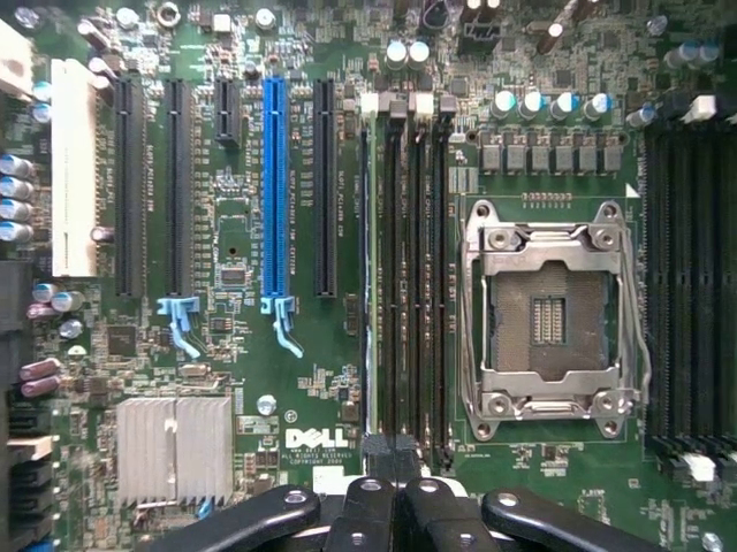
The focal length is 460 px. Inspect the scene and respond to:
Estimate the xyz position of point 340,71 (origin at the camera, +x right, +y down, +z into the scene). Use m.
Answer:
(-0.012, -0.092, 0.197)

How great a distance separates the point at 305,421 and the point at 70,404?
102 millimetres

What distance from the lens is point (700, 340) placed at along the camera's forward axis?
0.198 meters

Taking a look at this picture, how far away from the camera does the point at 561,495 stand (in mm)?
200

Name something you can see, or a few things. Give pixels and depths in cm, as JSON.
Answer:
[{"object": "CPU socket", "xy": [552, 313], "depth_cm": 19.7}]

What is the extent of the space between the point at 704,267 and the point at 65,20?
300 millimetres

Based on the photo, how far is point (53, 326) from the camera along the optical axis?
193 millimetres

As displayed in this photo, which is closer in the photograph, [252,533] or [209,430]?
[252,533]

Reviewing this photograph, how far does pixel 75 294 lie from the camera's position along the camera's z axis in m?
0.191

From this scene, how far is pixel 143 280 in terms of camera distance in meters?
0.192

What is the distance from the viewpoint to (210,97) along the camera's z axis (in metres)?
0.196

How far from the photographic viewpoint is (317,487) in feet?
0.641

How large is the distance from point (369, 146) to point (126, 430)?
15.3cm

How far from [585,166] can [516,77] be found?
49 millimetres

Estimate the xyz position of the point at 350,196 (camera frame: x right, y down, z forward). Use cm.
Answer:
(-0.7, -3.7, 19.7)

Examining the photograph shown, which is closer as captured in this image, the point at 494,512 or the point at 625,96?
the point at 494,512

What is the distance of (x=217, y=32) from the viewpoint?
0.195 meters
